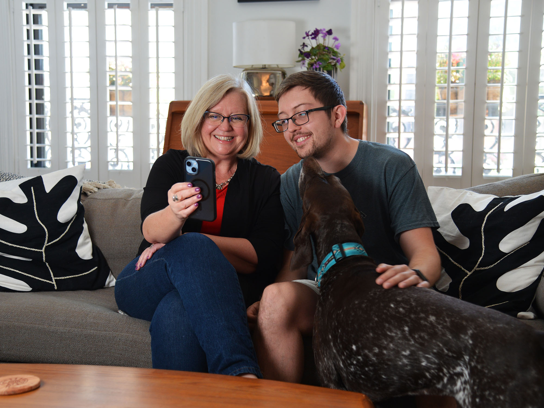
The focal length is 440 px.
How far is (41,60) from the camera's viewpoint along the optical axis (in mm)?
4121

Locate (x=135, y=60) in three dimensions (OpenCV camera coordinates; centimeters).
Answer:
(-122, -128, 390)

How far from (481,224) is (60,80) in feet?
12.5

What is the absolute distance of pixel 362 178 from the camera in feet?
5.24

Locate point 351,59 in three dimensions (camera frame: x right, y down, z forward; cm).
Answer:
(67, -122, 371)

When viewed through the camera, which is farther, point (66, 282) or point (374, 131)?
point (374, 131)

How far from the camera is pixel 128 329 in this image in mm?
1460

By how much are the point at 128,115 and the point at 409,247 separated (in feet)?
10.6

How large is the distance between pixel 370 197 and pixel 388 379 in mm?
722

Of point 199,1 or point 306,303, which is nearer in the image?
point 306,303

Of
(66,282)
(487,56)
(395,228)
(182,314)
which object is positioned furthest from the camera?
(487,56)

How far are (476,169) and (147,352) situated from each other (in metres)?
3.17

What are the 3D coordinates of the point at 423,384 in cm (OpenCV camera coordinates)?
(33, 40, 96)

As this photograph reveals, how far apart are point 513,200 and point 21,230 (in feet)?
6.50

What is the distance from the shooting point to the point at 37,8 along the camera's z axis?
404 cm

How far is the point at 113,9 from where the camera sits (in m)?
3.89

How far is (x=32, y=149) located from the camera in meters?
4.20

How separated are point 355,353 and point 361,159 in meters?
0.80

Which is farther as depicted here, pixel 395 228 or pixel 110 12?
pixel 110 12

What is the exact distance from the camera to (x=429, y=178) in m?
3.71

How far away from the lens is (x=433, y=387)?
0.95 m

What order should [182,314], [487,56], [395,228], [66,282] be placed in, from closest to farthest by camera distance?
1. [182,314]
2. [395,228]
3. [66,282]
4. [487,56]

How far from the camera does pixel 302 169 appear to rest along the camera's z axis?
1.59 meters
